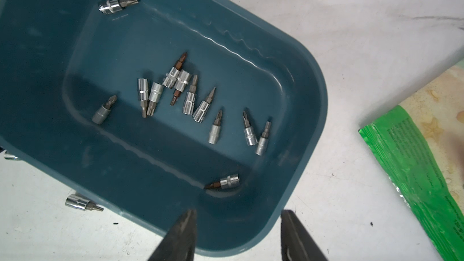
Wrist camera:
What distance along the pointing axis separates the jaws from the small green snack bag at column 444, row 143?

9.1 cm.

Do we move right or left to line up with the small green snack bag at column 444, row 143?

Right.

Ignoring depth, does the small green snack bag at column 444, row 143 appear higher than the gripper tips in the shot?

Yes.

